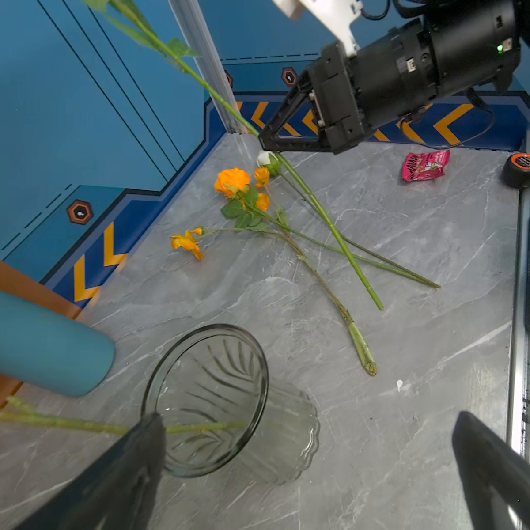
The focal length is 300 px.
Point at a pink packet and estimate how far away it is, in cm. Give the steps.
Position in the image: (424, 164)
Endpoints: (403, 167), (445, 164)
Span in the image = √((445 − 403)² + (167 − 164)²) = 42 px
Physical span ≈ 7.8 cm
Depth = focal length × physical span ÷ span in the image = 300 × 7.8 ÷ 42 = 55.7 cm
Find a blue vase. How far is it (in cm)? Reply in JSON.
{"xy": [0, 332], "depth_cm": 36.0}
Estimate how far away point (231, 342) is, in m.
0.247
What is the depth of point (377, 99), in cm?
22.8
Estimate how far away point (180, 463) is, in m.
0.200
